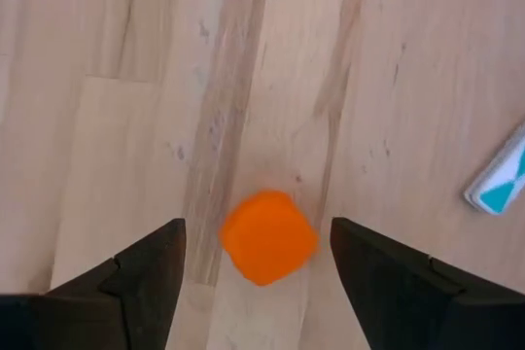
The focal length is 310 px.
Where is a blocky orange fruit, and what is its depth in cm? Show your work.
Position in the image: (268, 238)
Edge pixels: (233, 263), (301, 212)
Size in the image = √((301 - 233)² + (263 - 212)²) = 85 px
True size ≈ 3.6 cm
Distance from the camera = focal length × true size / size in the image = 310 × 3.6 / 85 = 13.1 cm
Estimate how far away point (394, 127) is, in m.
0.15
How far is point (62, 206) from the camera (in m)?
0.18
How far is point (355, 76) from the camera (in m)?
0.16
